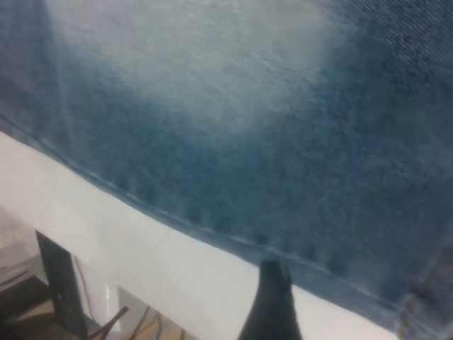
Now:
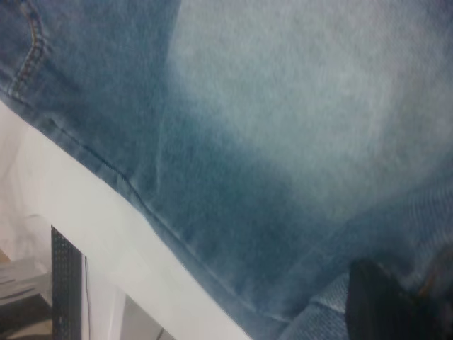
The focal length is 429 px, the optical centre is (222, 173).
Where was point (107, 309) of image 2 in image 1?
[100, 278]
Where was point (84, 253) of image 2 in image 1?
[23, 222]
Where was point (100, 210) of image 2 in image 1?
[23, 173]
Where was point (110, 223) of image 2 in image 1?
[35, 185]
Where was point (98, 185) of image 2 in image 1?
[14, 148]
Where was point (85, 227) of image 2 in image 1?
[16, 194]
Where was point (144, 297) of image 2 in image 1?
[83, 252]
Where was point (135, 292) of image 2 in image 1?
[74, 250]
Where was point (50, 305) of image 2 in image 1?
[47, 284]
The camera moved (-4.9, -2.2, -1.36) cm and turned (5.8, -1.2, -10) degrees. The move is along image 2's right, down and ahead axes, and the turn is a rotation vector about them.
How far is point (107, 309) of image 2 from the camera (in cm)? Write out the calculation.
In image 1: (100, 278)
Lens distortion: small
Without the rotation = (100, 278) rotated by (-5.8, 1.2, 10) degrees = (86, 301)
Disparity in x = 86 - 107 = -21 px
Pixels from centre = 86 - 222 = -136 px
Depth = (focal length · move right - pixels from centre · move ahead) / disparity = (429 · (-4.9) - (-136) · (-1.36)) / (-21) = (-2102.1 - 184.96) / (-21) = -2287.06 / (-21) = 108.9 cm
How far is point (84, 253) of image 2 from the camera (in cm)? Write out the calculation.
In image 1: (23, 222)
Lens distortion: small
Without the rotation = (23, 222) rotated by (-5.8, 1.2, 10) degrees = (22, 231)
Disparity in x = 22 - 84 = -62 px
Pixels from centre = 22 - 222 = -200 px
Depth = (focal length · move right - pixels from centre · move ahead) / disparity = (429 · (-4.9) - (-200) · (-1.36)) / (-62) = (-2102.1 - 272) / (-62) = -2374.1 / (-62) = 38.3 cm
